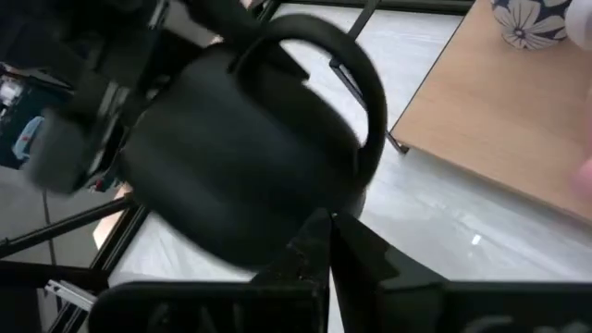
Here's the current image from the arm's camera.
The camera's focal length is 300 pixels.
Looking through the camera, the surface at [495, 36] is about 12.1 inches away.
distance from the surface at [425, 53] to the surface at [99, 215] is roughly 25.4 inches
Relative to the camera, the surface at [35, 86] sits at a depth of 79.3 inches.
